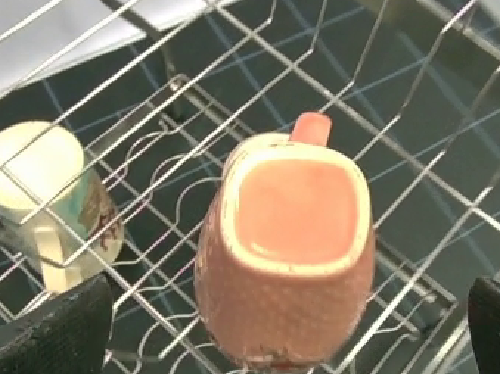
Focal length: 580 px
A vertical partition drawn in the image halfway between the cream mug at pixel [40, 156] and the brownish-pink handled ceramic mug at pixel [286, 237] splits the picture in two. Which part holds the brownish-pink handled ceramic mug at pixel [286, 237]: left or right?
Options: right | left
right
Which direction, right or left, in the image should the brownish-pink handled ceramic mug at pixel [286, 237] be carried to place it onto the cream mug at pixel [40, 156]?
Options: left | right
left
